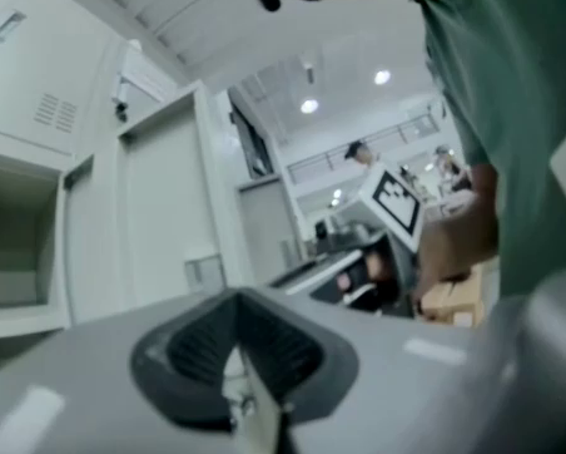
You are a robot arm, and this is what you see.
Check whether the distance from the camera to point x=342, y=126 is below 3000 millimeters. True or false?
false
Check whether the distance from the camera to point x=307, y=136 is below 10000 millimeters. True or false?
true
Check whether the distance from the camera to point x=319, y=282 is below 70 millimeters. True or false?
false
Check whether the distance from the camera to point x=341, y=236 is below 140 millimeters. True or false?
false
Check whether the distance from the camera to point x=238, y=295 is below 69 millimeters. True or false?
false
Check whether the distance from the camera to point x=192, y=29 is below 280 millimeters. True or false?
false
